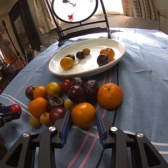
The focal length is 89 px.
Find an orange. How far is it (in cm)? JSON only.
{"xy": [83, 114], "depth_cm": 11.2}
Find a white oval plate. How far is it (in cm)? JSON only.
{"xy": [53, 66], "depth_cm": 28.2}
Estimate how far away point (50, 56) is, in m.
0.445
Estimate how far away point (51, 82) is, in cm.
19.5
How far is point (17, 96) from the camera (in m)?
0.273
